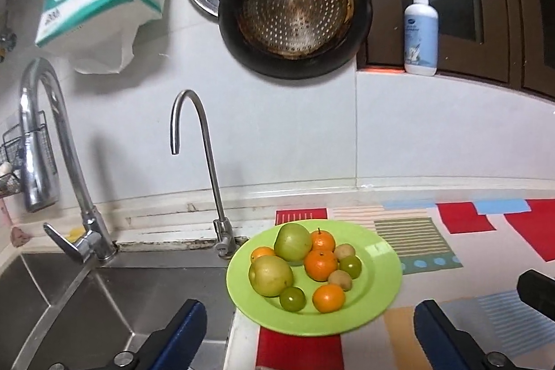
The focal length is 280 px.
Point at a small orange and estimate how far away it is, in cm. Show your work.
Location: (329, 297)
Opposite edges: (312, 302), (345, 294)
Size in pixels = √((345 - 312)² + (302 - 294)²) = 34 px
Real size ≈ 3.5 cm
Distance from the camera = focal length · real size / size in pixels = 280 · 3.5 / 34 = 28.8 cm
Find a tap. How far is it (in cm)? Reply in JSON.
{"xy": [98, 240], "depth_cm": 39.3}
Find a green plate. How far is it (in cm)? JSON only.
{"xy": [376, 287], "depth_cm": 31.1}
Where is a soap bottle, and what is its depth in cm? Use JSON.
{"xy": [421, 16], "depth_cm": 32.5}
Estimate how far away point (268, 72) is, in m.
0.363
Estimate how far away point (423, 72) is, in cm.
38.6
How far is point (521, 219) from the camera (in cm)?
43.0
